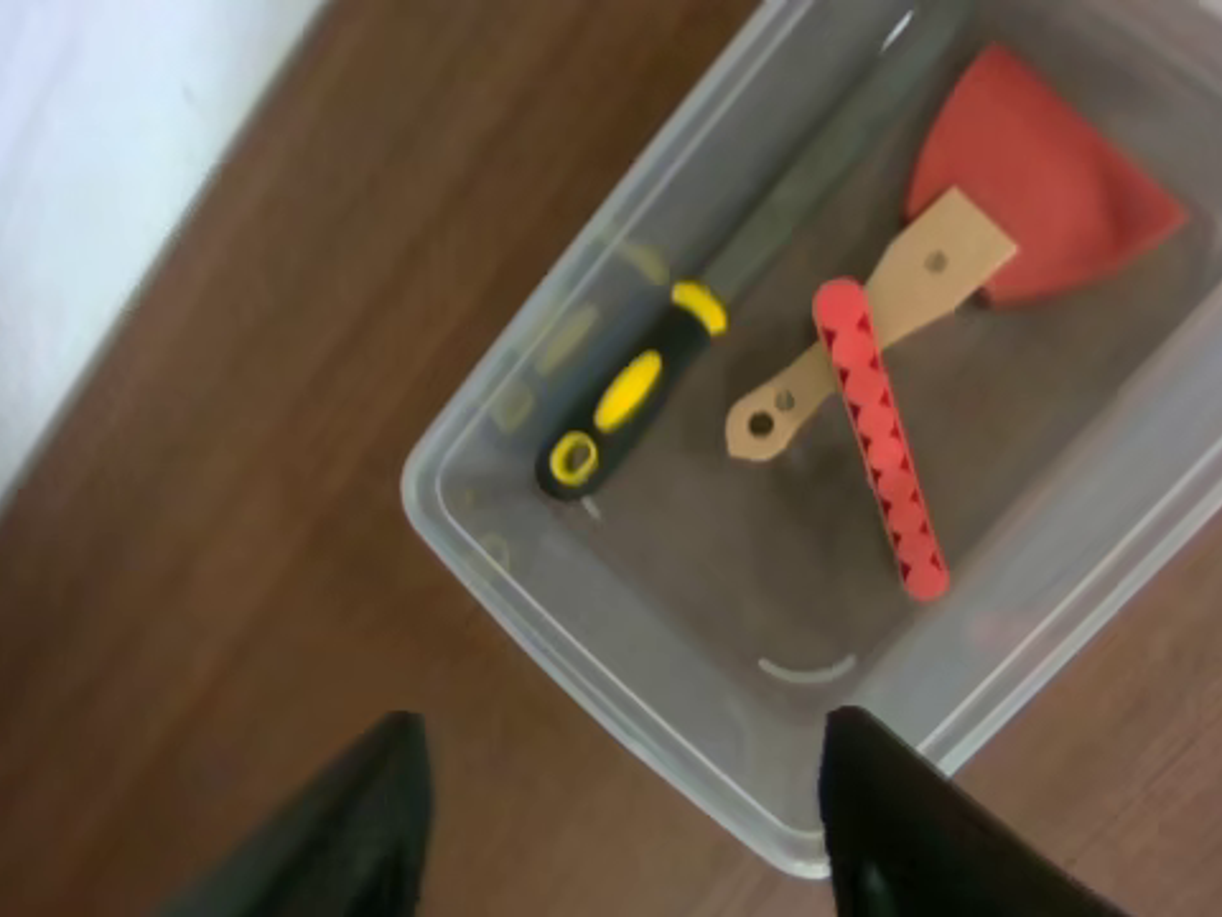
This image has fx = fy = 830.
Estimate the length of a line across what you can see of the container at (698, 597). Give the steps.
Actual span ≈ 18.6 cm
Edges: (716, 62), (1190, 532)
Apparent span = √((1190 - 716)² + (532 - 62)²) = 668 px
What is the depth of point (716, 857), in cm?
34.9
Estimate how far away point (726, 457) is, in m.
0.346
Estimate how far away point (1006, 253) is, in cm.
30.4
